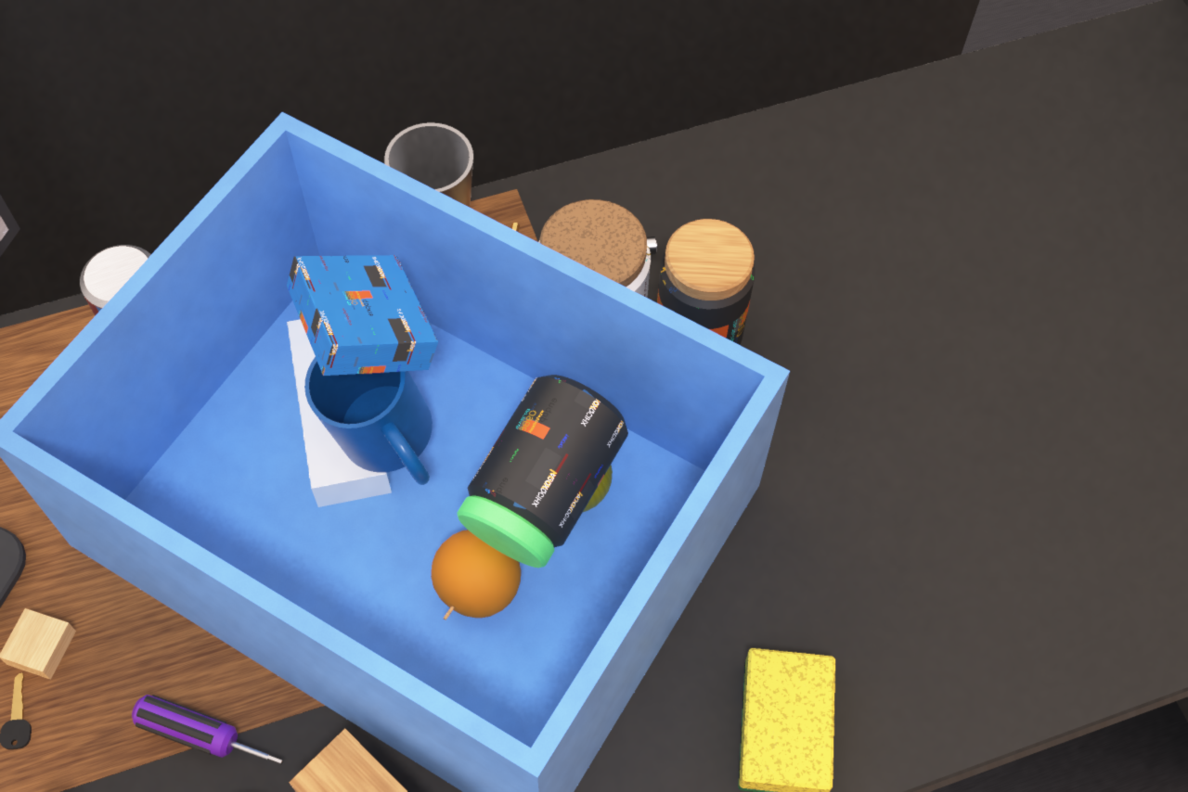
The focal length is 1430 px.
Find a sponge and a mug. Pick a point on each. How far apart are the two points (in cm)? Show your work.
Sponge: at (787, 722), depth ≈ 93.9 cm
Mug: at (380, 431), depth ≈ 94.8 cm
Offset in the image plane ≈ 33.0 cm
Depth offset = 94.8 - 93.9 = 0.9 cm
Straight-line distance = √(offset in the image plane² + depth offset²) = √(33.0² + 0.9²) = 33.0 cm
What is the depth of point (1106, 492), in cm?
105.4
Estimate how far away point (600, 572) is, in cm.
101.5
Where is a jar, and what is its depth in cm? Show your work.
Location: (708, 276)
Opposite edges: (660, 268), (752, 287)
Apparent size = √((752 - 660)² + (287 - 268)²) = 94 px
Physical size ≈ 6.8 cm
Depth = focal length · physical size / apparent size = 1430 · 6.8 / 94 = 103.4 cm
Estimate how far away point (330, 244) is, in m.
1.10
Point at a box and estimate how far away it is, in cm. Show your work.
Location: (361, 314)
Opposite edges: (299, 316), (422, 309)
Apparent size = √((422 - 299)² + (316 - 309)²) = 123 px
Physical size ≈ 8.0 cm
Depth = focal length · physical size / apparent size = 1430 · 8.0 / 123 = 93.0 cm
